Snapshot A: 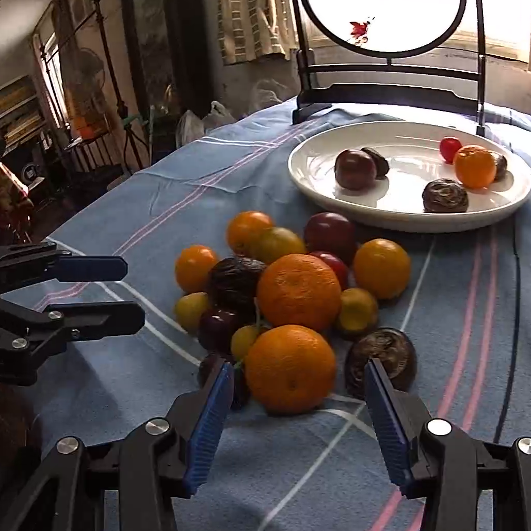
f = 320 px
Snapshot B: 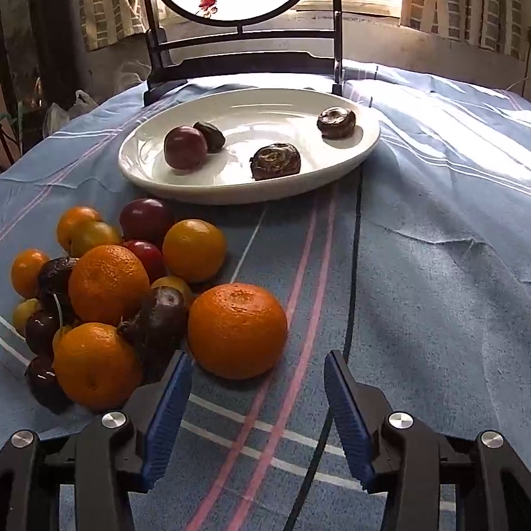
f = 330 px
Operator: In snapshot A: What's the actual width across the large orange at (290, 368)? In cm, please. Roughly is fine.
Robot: 4
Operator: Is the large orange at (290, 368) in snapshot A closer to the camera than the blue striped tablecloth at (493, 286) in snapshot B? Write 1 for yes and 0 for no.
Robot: 1
